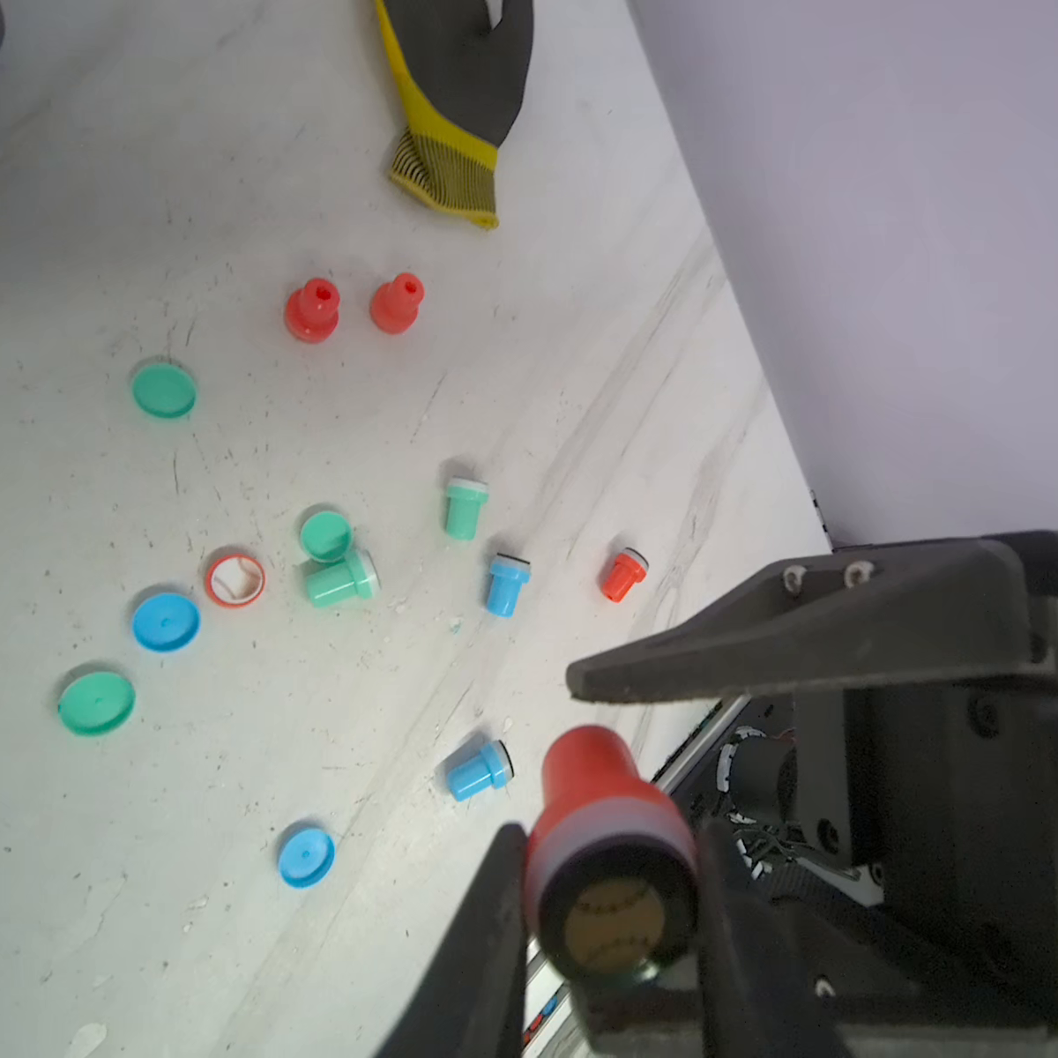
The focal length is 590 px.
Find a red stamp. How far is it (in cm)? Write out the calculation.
Location: (608, 861)
Endpoints: (525, 858), (696, 858)
Apparent span = 696 − 525 = 171 px
Actual span ≈ 2.4 cm
Depth = focal length × actual span ÷ apparent span = 590 × 2.4 ÷ 171 = 8.3 cm
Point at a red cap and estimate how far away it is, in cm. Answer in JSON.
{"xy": [234, 577], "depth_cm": 30.3}
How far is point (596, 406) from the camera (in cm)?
47.2
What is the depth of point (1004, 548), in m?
0.109
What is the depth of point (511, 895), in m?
0.076
